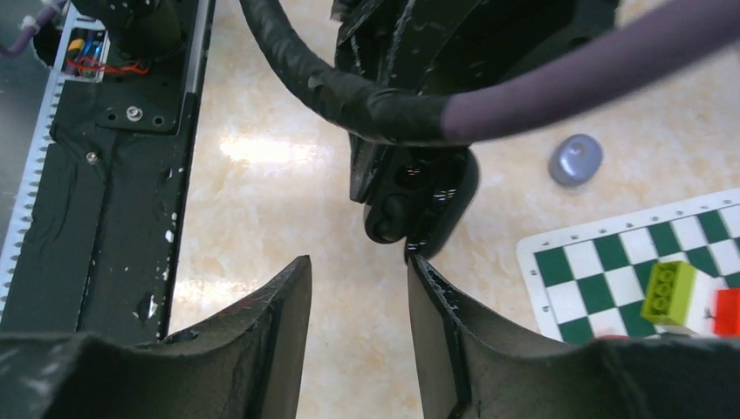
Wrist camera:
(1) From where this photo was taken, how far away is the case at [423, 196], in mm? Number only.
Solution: 173
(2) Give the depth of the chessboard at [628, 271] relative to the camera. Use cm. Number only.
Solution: 40.6
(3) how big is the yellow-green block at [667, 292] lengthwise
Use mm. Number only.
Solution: 68
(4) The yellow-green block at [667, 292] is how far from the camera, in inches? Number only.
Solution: 15.0
